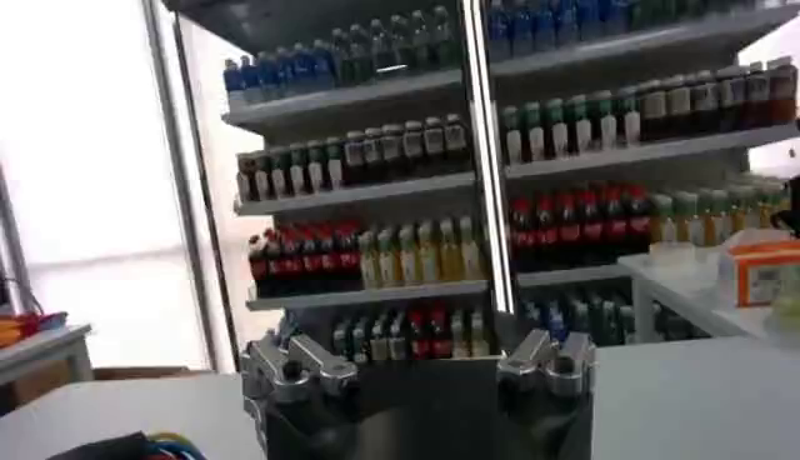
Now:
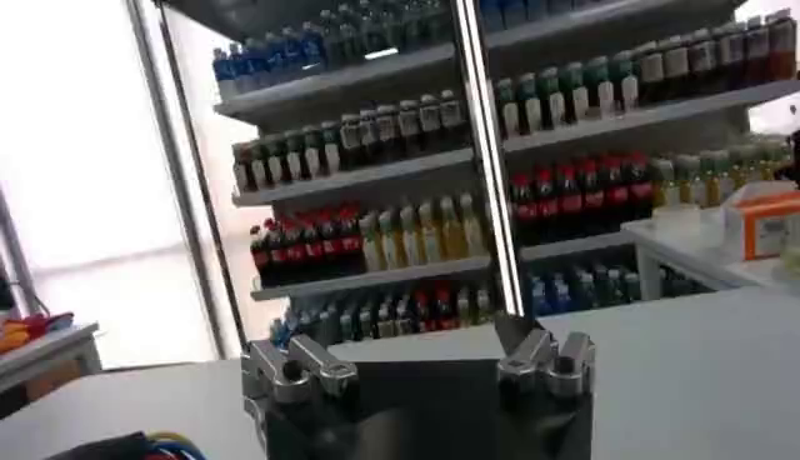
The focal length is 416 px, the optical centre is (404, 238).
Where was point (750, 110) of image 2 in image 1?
[750, 151]
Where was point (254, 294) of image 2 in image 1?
[249, 303]
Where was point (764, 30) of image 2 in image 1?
[765, 76]
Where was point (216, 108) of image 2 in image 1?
[224, 117]
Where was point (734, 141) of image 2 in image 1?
[733, 181]
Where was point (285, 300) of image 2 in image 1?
[280, 312]
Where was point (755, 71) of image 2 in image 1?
[755, 115]
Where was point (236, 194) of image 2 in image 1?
[238, 203]
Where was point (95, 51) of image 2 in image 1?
[109, 53]
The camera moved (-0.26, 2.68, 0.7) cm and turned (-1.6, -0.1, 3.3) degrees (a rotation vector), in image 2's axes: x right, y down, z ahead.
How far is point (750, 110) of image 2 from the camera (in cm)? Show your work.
Match in image 1: (750, 151)
Lens distortion: small
With the camera's turn undone = (750, 151) rotated by (1.6, 0.1, -3.3) degrees = (748, 119)
Shift in y = 119 - 110 = 9 px, too small to triangulate
Estimated depth: about 147.9 cm
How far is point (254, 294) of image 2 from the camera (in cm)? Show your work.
Match in image 1: (249, 303)
Lens distortion: small
With the camera's turn undone = (249, 303) rotated by (1.6, 0.1, -3.3) degrees = (254, 300)
Shift in y = 300 - 294 = 6 px, too small to triangulate
Estimated depth: about 154.8 cm
